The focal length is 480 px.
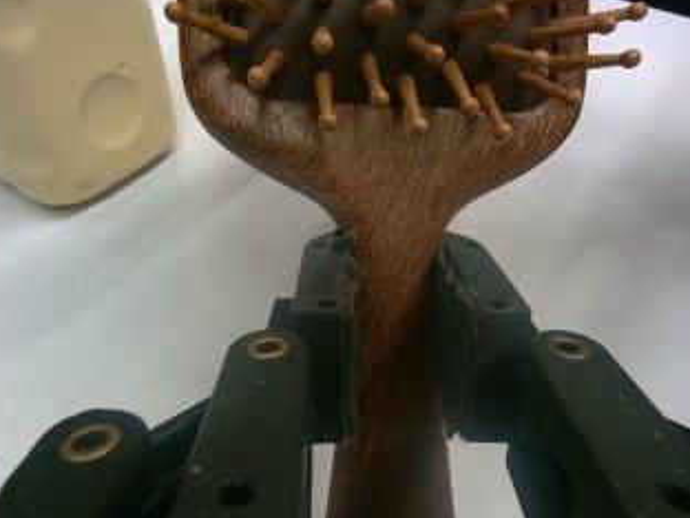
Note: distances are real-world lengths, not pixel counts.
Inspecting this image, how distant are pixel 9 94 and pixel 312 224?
0.130 metres

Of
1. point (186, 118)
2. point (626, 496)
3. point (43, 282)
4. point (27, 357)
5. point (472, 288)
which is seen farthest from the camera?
point (186, 118)

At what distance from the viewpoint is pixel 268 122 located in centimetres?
8.1

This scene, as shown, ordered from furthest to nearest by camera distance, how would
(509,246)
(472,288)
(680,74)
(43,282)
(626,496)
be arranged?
(680,74) → (509,246) → (43,282) → (472,288) → (626,496)

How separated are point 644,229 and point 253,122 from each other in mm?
231

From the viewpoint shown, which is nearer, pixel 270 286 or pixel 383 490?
pixel 383 490

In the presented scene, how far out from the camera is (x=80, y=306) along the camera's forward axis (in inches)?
7.60

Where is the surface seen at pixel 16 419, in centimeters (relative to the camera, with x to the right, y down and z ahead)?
(-11.2, 5.5, 16.2)

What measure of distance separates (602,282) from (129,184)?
0.232 metres

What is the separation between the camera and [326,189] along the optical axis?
0.082m

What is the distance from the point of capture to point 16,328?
0.185m

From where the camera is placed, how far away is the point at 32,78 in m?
0.176

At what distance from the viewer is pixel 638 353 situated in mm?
194

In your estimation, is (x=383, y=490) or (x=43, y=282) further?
(x=43, y=282)

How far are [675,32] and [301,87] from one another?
1.497 feet

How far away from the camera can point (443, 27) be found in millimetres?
83

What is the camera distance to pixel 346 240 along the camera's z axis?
8.5cm

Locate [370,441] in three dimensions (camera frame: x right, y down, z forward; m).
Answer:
(0.004, 0.031, 0.082)

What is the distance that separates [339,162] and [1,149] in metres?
0.186

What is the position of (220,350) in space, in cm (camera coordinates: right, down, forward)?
(-4.8, 3.5, 18.4)

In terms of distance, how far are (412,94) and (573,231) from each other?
0.619 ft

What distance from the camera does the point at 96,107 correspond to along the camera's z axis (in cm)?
20.3

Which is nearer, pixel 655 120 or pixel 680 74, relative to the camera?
pixel 655 120
